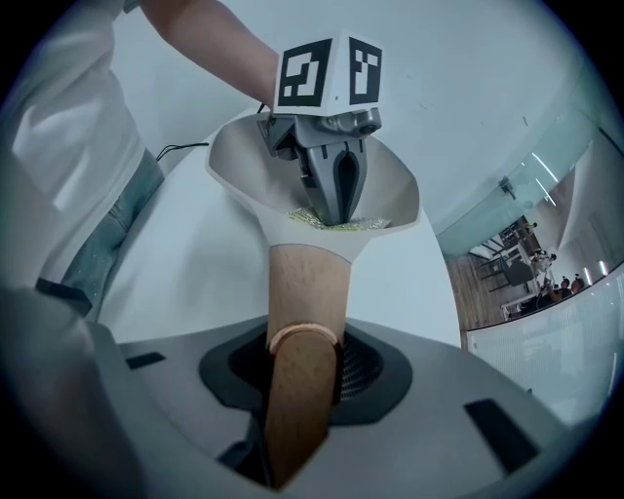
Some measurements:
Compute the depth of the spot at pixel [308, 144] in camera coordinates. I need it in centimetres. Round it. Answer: 12 centimetres
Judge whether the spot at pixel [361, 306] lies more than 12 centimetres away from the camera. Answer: Yep
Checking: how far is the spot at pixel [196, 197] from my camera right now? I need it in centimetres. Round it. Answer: 20 centimetres
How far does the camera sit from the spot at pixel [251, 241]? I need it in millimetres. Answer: 178 millimetres
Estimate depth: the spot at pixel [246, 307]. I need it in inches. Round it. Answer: 6 inches
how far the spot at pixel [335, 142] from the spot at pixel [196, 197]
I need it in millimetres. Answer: 220 millimetres
